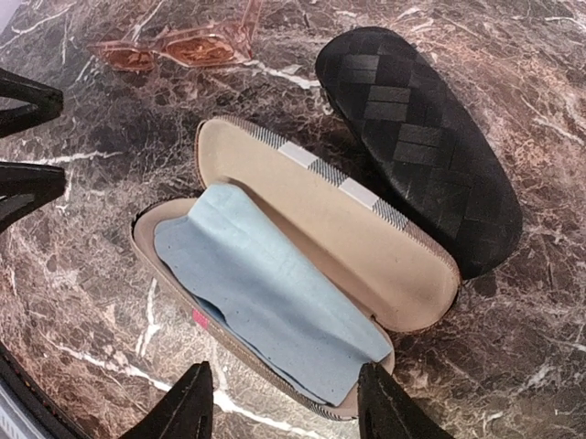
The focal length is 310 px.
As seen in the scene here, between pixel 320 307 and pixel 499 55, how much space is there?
0.219 metres

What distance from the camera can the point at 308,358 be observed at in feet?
0.470

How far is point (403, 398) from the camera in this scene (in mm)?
69

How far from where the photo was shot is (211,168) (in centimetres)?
18.0

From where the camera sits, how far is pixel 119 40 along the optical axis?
25.2cm

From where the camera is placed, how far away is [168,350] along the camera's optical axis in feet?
0.622

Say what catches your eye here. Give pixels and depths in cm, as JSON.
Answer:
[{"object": "light blue cloth", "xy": [265, 283], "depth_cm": 16.7}, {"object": "black bumpy oblong case", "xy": [421, 146], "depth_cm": 14.0}]

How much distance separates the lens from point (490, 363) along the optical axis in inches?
5.78

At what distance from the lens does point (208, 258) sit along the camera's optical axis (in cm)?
17.0

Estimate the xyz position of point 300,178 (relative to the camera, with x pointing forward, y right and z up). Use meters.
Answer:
(0.141, 0.007, 0.019)

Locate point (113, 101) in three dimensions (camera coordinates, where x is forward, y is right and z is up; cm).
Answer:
(23.6, -15.1, 10.5)

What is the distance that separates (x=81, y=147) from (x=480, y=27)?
348mm

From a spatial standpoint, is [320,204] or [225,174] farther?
[225,174]

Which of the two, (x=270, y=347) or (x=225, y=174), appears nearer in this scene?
(x=270, y=347)

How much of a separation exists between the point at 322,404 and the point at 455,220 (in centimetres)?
10.3

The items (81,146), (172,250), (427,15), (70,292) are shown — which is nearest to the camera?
(172,250)

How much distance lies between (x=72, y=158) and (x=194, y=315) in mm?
207

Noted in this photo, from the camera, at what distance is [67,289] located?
0.217 metres
